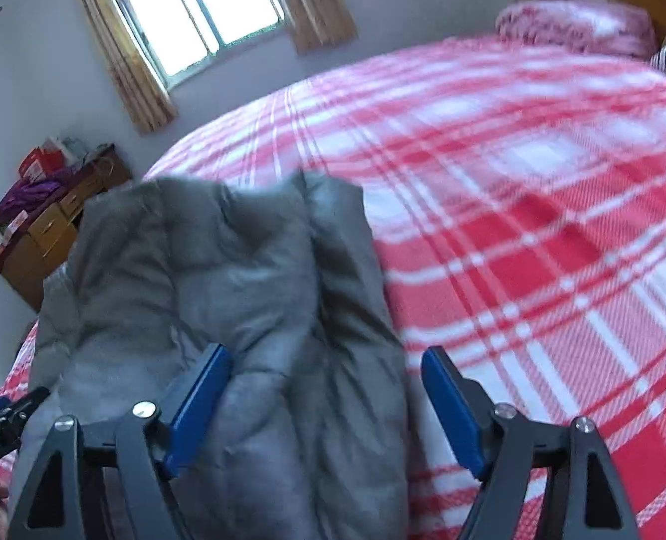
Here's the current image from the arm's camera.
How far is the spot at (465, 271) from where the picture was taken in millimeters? 166 millimetres
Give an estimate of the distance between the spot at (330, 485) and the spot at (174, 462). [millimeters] 57 millimetres
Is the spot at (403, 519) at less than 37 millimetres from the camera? No
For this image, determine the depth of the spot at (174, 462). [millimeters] 59 millimetres
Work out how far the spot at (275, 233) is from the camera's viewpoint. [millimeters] 153 millimetres
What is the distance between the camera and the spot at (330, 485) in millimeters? 89 millimetres
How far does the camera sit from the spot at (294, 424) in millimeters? 102 millimetres
